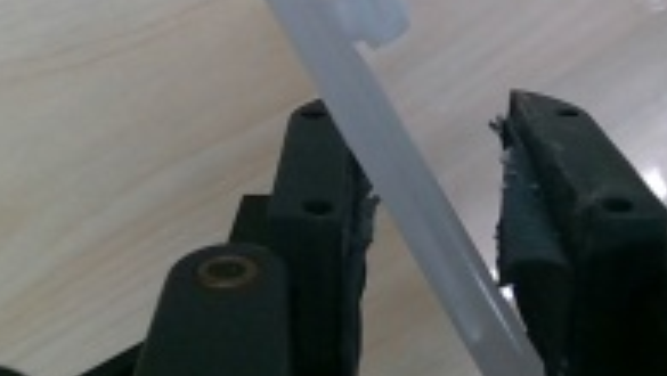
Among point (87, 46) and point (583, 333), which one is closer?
point (583, 333)

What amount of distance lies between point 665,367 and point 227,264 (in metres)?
0.05

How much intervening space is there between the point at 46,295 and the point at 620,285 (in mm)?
130

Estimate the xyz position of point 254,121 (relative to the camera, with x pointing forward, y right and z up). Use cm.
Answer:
(16.6, -1.7, 1.5)

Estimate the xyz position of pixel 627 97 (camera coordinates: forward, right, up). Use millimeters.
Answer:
(166, 67, 21)

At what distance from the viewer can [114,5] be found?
0.543 ft

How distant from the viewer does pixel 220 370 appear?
63 millimetres

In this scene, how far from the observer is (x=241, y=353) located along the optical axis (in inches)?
2.56

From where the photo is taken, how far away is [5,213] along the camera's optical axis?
0.17 meters

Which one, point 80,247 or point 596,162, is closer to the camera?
point 596,162

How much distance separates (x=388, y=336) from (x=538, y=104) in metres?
0.08

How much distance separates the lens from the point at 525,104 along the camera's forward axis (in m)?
0.11

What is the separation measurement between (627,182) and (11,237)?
0.14 metres

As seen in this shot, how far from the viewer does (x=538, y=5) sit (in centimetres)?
16.5

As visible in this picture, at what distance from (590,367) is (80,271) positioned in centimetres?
12.0

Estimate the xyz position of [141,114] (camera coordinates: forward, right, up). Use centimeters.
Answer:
(16.6, -4.2, 1.7)

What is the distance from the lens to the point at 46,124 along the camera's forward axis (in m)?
0.17

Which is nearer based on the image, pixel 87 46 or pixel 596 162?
pixel 596 162

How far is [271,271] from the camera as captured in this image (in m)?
0.07

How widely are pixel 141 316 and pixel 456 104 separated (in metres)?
0.08

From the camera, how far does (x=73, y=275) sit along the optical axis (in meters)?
0.17
